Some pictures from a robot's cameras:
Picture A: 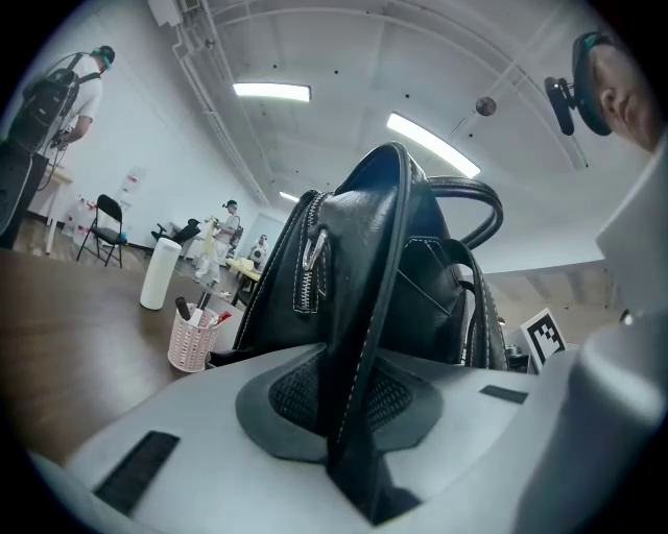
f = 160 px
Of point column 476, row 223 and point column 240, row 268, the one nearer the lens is point column 240, row 268.
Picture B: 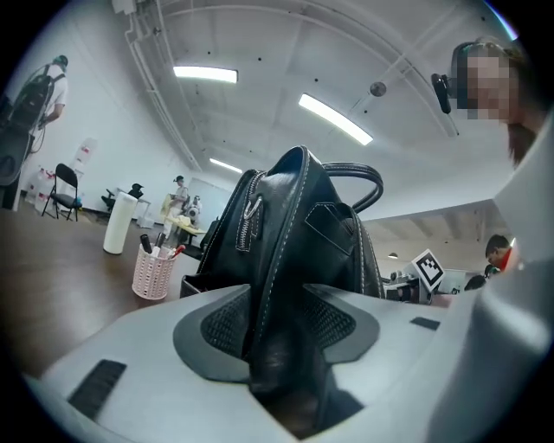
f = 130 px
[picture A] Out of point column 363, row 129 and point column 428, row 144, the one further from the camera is point column 363, row 129.
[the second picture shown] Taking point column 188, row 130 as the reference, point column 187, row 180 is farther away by 1.65 m.
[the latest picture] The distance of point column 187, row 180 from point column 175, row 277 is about 5.91 m.
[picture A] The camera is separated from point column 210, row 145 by 2.54 m.
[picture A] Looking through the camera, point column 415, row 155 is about 2.46 m away.
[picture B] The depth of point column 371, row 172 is 0.13 m.
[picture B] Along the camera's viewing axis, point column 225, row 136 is 3.98 m out.
